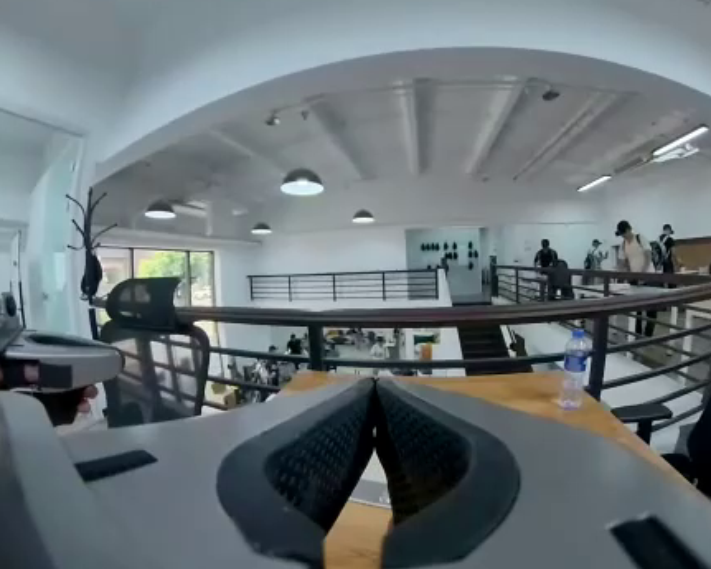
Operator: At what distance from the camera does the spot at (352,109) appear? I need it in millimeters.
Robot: 3505 millimeters, roughly.
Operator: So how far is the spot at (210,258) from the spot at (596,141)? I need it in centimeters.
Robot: Straight line: 966.2 centimeters.
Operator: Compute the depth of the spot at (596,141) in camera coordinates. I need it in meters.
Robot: The depth is 2.893 meters.
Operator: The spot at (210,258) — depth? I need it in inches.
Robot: Depth: 267.0 inches.
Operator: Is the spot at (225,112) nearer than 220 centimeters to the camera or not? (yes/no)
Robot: Yes
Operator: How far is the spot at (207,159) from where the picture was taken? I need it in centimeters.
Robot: Looks like 434.4 centimeters.
